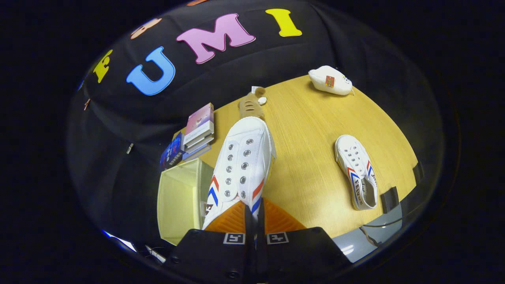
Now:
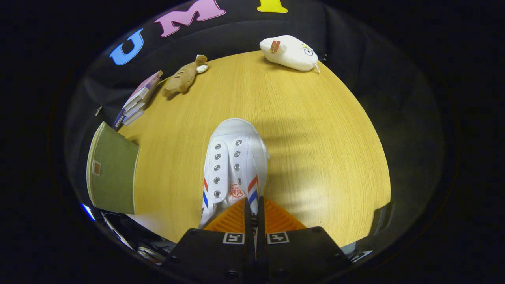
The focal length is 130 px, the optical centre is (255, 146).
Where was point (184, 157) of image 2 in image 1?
[309, 171]
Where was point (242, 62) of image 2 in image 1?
[294, 92]
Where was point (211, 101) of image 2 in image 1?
[301, 128]
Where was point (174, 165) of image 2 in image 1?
[301, 180]
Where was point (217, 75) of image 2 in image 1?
[283, 106]
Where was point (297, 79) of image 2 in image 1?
[346, 103]
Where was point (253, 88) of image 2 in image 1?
[325, 114]
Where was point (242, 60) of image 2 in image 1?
[291, 90]
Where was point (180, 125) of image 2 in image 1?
[285, 150]
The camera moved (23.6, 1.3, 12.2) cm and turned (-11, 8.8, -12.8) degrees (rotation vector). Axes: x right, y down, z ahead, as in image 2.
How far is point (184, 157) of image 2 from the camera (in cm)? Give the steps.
In image 1: (309, 171)
Lens distortion: too large to triangulate
Depth ≈ 24.9 cm
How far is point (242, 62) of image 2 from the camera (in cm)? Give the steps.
In image 1: (294, 92)
Lens distortion: too large to triangulate
Depth ≈ 41.3 cm
